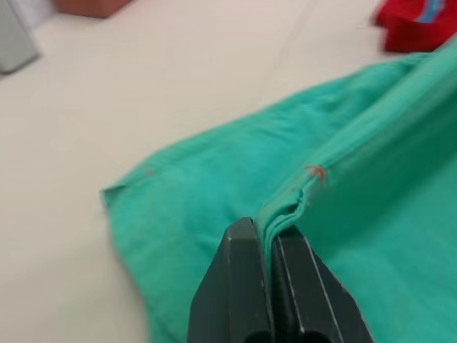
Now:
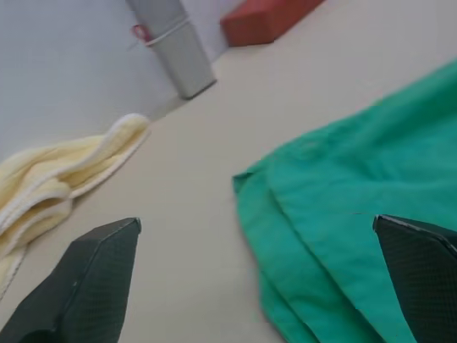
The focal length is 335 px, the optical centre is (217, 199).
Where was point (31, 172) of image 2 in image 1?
out of view
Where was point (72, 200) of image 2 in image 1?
out of view
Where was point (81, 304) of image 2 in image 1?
on the gripper
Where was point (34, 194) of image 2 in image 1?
out of view
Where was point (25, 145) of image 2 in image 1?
out of view
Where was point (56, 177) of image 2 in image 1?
out of view
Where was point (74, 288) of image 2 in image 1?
on the gripper
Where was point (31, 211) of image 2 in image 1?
out of view
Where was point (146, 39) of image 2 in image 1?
out of view
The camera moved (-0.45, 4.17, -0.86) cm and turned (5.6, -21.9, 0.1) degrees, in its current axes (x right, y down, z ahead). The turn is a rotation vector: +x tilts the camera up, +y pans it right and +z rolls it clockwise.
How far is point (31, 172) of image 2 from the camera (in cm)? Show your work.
Match in image 1: out of view, so can't triangulate
Depth ~ 42.7 cm
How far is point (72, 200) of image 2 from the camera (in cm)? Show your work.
Match in image 1: out of view, so can't triangulate
Depth ~ 42.5 cm
